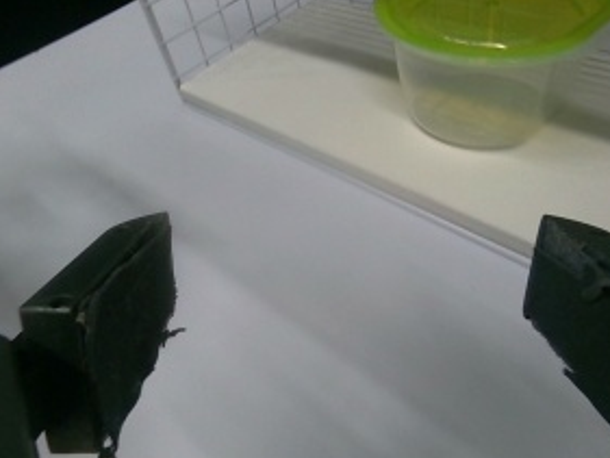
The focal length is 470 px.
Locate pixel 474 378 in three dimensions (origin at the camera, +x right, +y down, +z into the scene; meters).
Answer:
(0.063, 0.056, 0.177)

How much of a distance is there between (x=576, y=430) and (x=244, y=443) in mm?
116

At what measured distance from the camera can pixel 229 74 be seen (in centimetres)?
32.8

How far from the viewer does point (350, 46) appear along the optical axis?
0.327 metres

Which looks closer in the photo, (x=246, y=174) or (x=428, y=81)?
(x=428, y=81)

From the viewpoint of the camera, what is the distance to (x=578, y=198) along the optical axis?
20.8 cm

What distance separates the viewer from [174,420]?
18.5cm

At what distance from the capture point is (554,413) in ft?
0.540

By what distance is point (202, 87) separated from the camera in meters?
0.322

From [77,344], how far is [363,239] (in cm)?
17.7

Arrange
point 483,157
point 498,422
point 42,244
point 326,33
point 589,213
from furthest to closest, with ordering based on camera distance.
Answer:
point 326,33 > point 42,244 > point 483,157 > point 589,213 > point 498,422

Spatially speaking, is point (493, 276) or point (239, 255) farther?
point (239, 255)

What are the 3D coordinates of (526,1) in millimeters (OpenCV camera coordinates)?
(105, -109, 222)

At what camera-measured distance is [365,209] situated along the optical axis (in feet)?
0.795

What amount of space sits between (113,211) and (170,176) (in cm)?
3.8

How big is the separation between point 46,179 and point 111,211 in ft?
0.221

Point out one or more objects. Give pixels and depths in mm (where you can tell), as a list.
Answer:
- lime-green lid (504, 5): 223 mm
- clear plastic tub (489, 83)

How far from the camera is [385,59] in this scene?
30.9 centimetres
